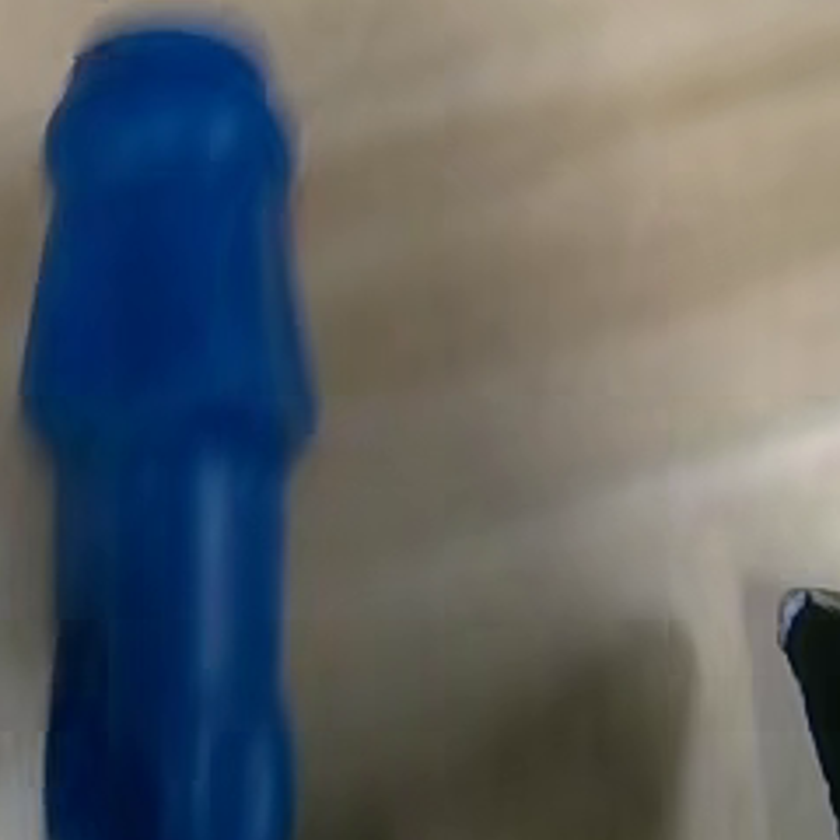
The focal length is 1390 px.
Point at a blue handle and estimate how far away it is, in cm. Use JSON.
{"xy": [166, 810], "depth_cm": 9.2}
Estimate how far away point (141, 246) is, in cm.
9.7
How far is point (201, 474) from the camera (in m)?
0.094
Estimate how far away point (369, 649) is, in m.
0.114
